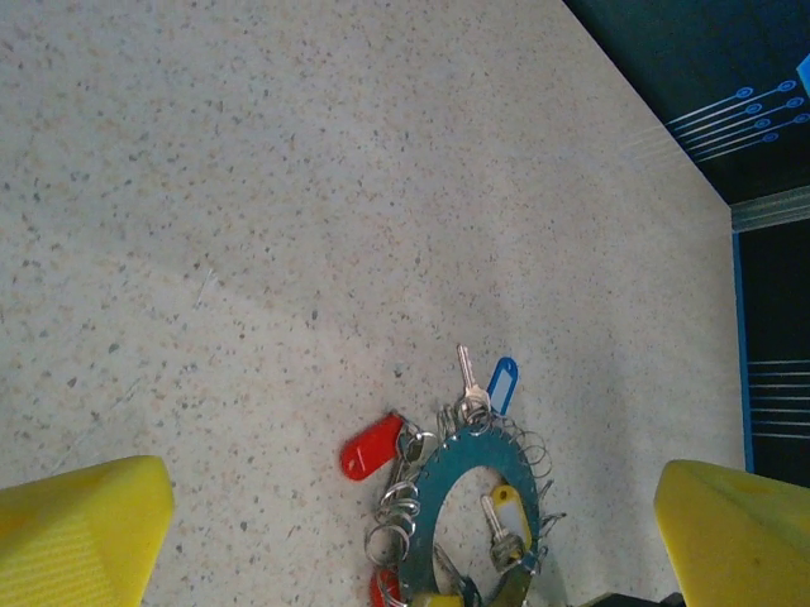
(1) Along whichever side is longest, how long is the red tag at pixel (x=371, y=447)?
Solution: Probably 4.2 centimeters.
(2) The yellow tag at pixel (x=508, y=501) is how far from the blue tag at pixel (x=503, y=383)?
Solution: About 8.0 centimeters, straight-line.
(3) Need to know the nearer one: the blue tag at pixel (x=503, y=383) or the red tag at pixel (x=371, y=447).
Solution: Closer: the red tag
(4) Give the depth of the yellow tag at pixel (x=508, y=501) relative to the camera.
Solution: It's about 33.8 centimeters away.
